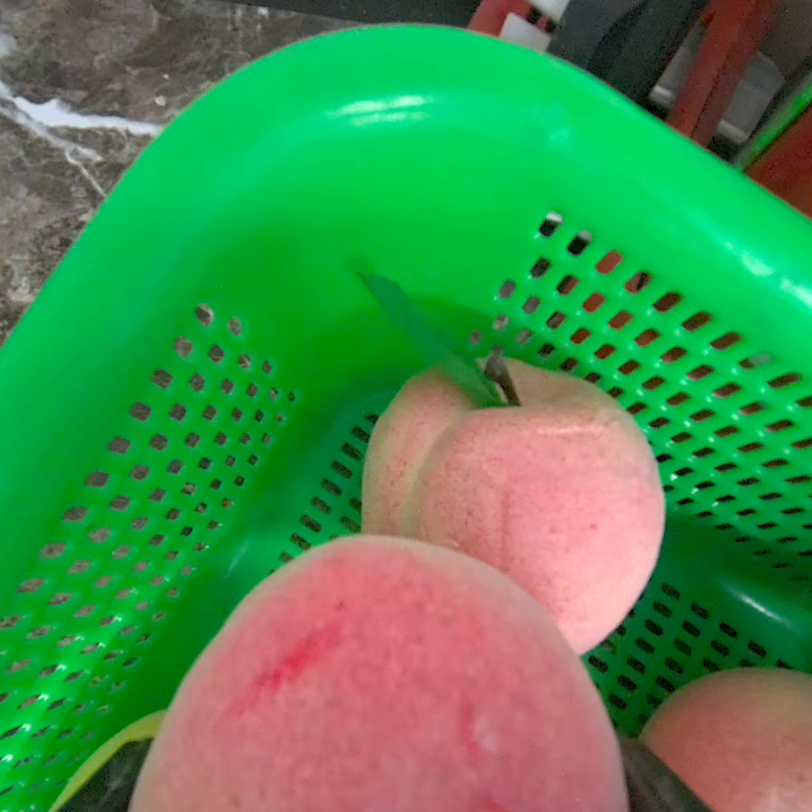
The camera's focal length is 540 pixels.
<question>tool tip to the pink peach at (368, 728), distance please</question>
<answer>roughly 35 millimeters</answer>
